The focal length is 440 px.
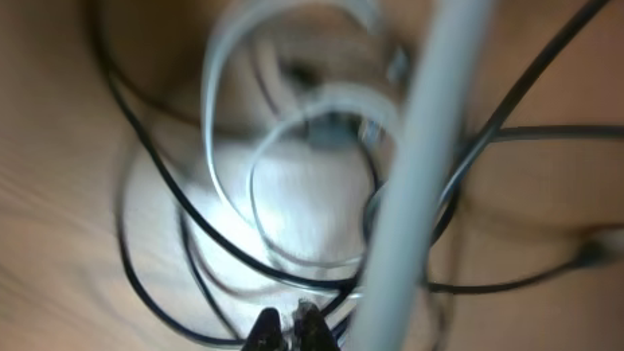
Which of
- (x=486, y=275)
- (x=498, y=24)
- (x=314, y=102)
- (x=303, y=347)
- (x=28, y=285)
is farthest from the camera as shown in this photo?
(x=28, y=285)

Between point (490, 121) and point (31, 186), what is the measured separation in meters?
0.290

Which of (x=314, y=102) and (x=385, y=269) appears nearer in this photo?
(x=314, y=102)

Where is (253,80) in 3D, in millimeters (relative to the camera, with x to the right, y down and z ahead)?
(-32, -52, 237)

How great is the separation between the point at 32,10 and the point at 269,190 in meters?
0.172

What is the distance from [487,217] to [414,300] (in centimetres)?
6.8

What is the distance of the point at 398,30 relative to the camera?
219 millimetres

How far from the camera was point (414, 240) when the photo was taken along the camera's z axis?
254 millimetres

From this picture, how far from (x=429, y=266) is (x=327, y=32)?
0.475 ft

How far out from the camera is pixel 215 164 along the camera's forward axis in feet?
0.847

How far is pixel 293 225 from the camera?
265mm

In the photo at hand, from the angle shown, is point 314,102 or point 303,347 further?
point 314,102

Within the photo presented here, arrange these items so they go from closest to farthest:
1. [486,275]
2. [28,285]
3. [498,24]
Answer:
[498,24] < [486,275] < [28,285]

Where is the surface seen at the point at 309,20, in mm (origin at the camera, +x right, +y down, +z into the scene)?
(-1, -78, 223)

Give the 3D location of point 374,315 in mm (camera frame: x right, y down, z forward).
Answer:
(39, 88, 275)

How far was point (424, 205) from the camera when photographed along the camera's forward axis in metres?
0.246

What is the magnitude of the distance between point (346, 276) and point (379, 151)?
0.083 meters

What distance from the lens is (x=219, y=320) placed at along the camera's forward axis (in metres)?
0.300

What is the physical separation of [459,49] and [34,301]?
1.136 feet

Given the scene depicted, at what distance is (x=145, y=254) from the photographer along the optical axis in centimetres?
29.0

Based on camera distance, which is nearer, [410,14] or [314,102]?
[410,14]

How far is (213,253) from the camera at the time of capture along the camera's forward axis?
281mm

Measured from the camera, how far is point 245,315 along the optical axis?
0.966 feet
